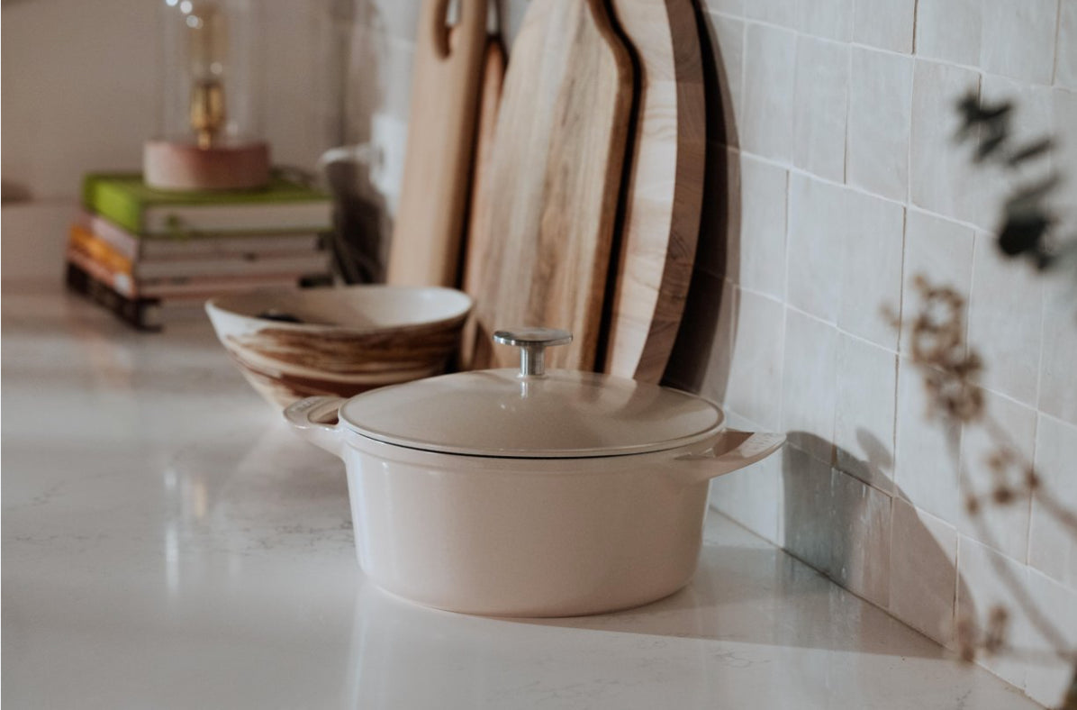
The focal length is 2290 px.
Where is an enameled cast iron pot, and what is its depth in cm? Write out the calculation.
Location: (530, 484)
Opposite edges: (289, 419), (775, 450)
Apparent size = sqrt((775 - 289)^2 + (450 - 419)^2) = 487 px
Physical size: about 32.2 cm
Distance = focal length * physical size / apparent size = 2290 * 32.2 / 487 = 151.4 cm
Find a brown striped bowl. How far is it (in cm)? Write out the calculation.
Location: (339, 337)
Opposite edges: (221, 341), (460, 331)
Apparent size = sqrt((460 - 221)^2 + (341 - 331)^2) = 239 px
Physical size: about 19.9 cm
Distance = focal length * physical size / apparent size = 2290 * 19.9 / 239 = 190.7 cm
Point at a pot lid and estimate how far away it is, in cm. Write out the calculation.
Location: (531, 409)
Opposite edges: (340, 409), (721, 416)
Apparent size = sqrt((721 - 340)^2 + (416 - 409)^2) = 381 px
Physical size: about 25.3 cm
Distance = focal length * physical size / apparent size = 2290 * 25.3 / 381 = 152.1 cm
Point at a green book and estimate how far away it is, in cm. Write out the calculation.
Location: (207, 207)
Opposite edges: (82, 201), (331, 213)
Apparent size = sqrt((331 - 82)^2 + (213 - 201)^2) = 249 px
Physical size: about 26.2 cm
Distance = focal length * physical size / apparent size = 2290 * 26.2 / 249 = 241.0 cm
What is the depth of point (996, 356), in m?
1.435
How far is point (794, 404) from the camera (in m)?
1.654
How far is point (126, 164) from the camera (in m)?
2.634
